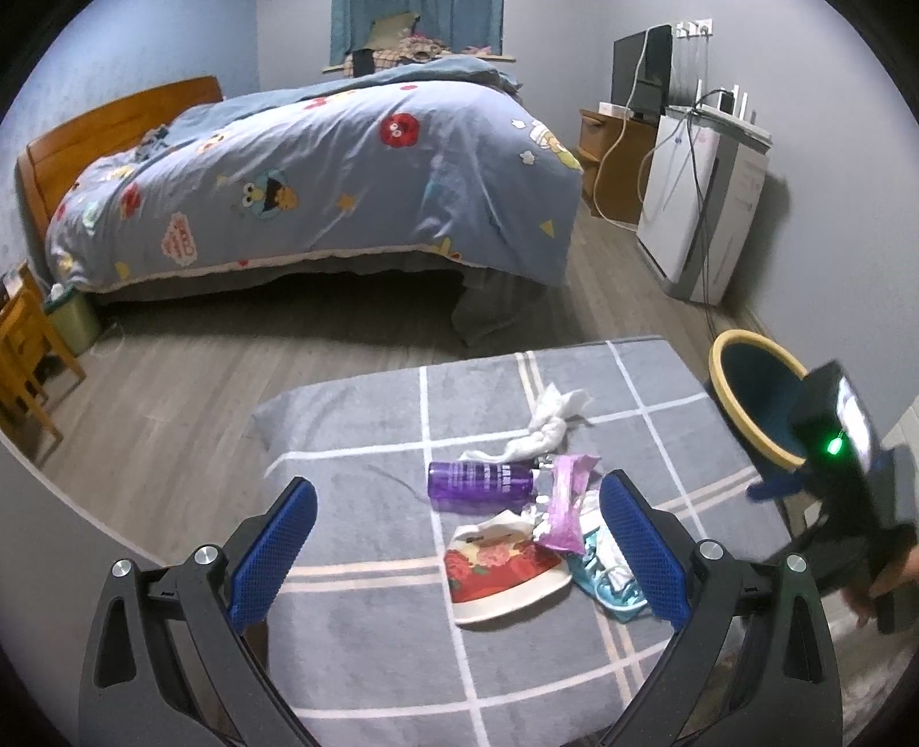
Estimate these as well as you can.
### Using the twisted white tissue located at x=547, y=426 as the anchor, which vertical direction in the image is the white appliance located at x=710, y=237? Answer up or down.
up

### To get the white appliance located at x=710, y=237 to the purple bottle located at x=458, y=486, which way does it have to go in the frame: down or up?
down

### right or left: where does the white appliance located at x=710, y=237 have to go to get to the purple bottle located at x=458, y=486?
left

### Getting the twisted white tissue located at x=547, y=426 to the white appliance located at x=710, y=237 means moving it which way on screen, right or left?
right

### Is the pink wrapper located at x=560, y=530 to the left or right of the white appliance located at x=710, y=237 in the image?
left

### With the pink wrapper located at x=560, y=530 as the fixed target, is the white appliance located at x=710, y=237 moved down or up in the image?
down

### Using the white appliance located at x=710, y=237 as the baseline, is the purple bottle located at x=458, y=486 closer to the camera or farther from it?
closer

